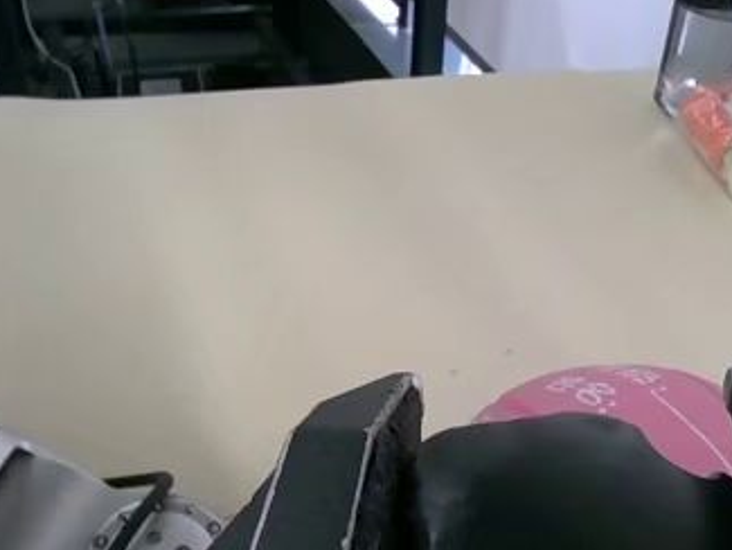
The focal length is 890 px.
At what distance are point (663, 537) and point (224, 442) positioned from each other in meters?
0.454

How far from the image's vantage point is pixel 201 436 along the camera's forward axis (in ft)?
1.679

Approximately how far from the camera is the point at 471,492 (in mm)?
77

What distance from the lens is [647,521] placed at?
0.244 feet

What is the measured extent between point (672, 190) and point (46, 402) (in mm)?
533

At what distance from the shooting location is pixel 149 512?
346 mm

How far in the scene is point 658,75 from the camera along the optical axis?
89.3 cm

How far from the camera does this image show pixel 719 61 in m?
0.833

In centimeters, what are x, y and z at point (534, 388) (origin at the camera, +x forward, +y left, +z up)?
(34.0, -6.7, -4.5)

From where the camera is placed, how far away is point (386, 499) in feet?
0.258

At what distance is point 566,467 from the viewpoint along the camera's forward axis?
0.080m

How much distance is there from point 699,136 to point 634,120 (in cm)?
11.3

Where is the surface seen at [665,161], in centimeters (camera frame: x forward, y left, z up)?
(80.7, -28.2, 10.8)

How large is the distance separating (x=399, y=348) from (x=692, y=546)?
0.506 m

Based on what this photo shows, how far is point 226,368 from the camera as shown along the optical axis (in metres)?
0.560

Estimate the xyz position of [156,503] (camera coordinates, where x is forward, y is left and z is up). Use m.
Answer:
(0.350, 0.081, -0.089)
